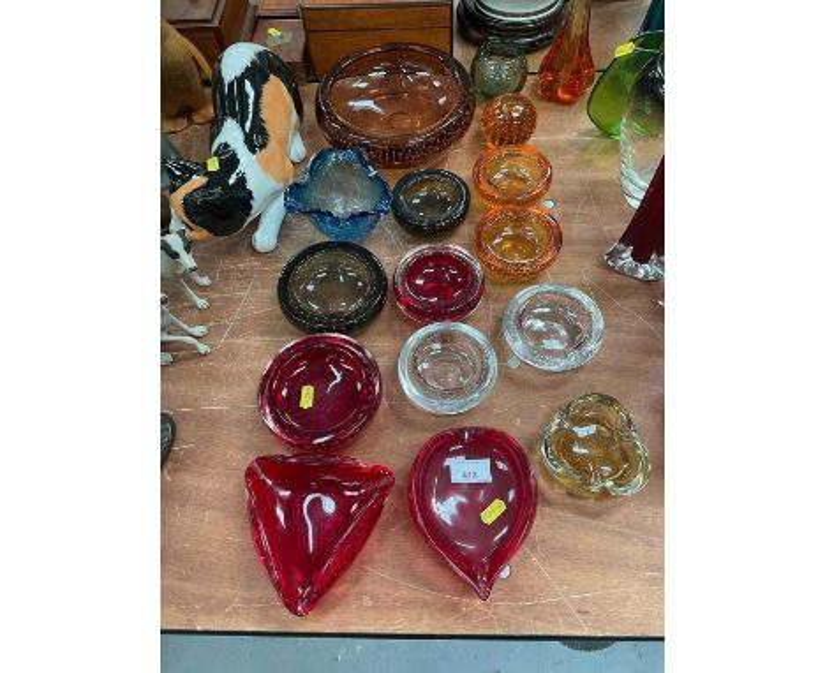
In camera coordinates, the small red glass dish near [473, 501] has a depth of 113.1 cm.
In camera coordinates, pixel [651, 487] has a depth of 114.9 cm.
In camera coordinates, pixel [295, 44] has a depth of 149.1 cm.
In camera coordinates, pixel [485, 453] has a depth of 115.5 cm.
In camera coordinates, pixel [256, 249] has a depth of 132.3 cm.
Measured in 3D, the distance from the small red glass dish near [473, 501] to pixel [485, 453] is 5.6 cm.
